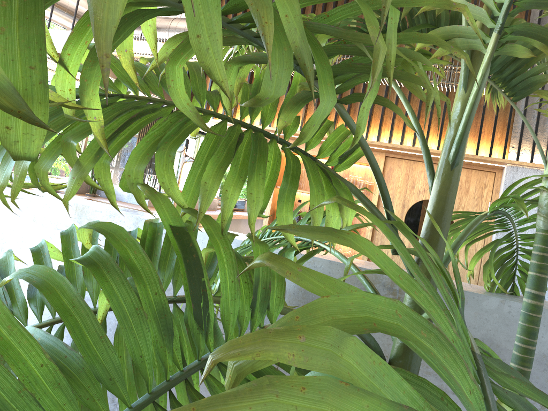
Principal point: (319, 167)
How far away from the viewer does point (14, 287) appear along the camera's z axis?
118 centimetres

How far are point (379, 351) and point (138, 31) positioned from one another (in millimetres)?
8007

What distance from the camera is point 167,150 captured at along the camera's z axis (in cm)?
93

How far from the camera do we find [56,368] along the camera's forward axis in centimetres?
64

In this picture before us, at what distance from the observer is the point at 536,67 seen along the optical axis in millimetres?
1561

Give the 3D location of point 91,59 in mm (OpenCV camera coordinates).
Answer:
(-358, -169, 747)

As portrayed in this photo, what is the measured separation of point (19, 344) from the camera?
0.64m

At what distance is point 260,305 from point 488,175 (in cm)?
370

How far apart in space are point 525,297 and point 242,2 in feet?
4.43

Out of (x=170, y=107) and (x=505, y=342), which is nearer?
(x=170, y=107)

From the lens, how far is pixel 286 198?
1019 mm

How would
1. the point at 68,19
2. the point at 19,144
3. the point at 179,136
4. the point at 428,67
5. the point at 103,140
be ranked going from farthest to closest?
the point at 68,19 → the point at 428,67 → the point at 179,136 → the point at 103,140 → the point at 19,144

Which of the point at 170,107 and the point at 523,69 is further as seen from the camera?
the point at 523,69

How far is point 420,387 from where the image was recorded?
461mm

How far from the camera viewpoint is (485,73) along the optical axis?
1.14 m

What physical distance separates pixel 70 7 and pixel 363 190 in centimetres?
594

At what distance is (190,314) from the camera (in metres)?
0.79

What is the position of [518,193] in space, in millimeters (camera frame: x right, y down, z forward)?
(740, 98, 1761)

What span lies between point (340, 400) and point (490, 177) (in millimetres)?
4217

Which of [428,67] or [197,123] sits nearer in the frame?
[197,123]

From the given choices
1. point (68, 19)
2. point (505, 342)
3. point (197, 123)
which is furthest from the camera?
point (68, 19)

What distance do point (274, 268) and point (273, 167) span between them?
0.63 m

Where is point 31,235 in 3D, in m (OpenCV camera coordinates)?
(-1.88, 0.45, 3.10)
